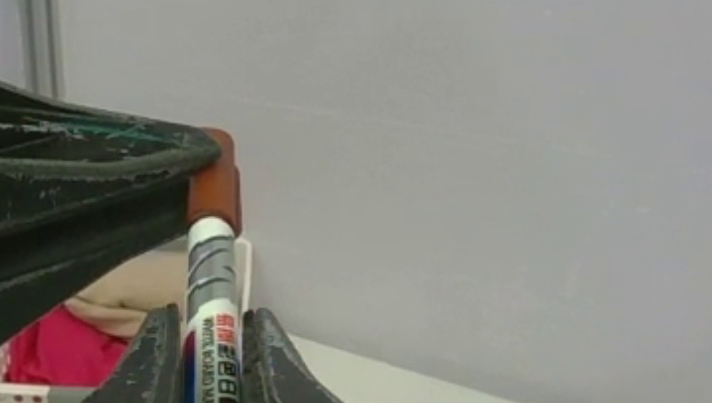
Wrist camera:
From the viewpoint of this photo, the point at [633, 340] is 75.7 cm away.
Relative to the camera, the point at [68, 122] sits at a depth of 19.9 cm.
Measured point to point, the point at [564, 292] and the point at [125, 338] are 37.7 cm apart.
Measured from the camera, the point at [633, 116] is 70.5 cm away.
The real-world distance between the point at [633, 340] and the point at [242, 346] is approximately 66.3 cm.
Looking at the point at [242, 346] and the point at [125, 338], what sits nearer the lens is the point at [242, 346].
